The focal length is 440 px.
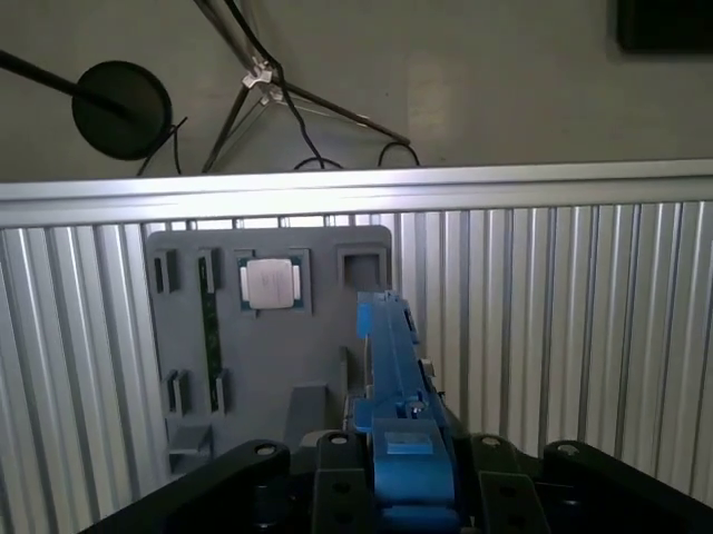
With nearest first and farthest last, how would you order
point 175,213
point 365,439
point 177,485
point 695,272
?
point 177,485, point 365,439, point 175,213, point 695,272

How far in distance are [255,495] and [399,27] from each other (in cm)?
122.3

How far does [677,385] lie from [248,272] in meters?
0.43

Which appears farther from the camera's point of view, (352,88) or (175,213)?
(352,88)

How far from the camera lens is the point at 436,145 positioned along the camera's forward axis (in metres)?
1.16

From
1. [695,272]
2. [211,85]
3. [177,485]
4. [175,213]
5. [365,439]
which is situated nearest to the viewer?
[177,485]

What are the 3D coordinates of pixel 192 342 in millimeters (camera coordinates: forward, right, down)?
(381, -142, 60)

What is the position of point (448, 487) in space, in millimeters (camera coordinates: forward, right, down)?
(97, 20, 47)

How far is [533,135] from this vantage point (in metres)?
1.18

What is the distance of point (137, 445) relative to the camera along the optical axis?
40.0cm

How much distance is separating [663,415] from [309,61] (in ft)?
3.42

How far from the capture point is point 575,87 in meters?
1.17

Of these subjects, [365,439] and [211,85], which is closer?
[365,439]

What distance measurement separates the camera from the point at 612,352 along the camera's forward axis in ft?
1.38

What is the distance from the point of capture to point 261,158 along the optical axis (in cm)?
111.3

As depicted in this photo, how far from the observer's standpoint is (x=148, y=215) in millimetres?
374

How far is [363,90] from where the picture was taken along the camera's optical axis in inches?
44.30

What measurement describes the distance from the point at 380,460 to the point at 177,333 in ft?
1.06

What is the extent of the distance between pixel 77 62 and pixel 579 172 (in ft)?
3.94

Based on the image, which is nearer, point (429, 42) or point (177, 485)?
point (177, 485)

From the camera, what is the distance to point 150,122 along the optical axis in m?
1.06

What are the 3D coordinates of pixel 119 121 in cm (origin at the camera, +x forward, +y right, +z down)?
(105.8, -57.2, -36.7)

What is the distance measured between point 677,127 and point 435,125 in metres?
0.68
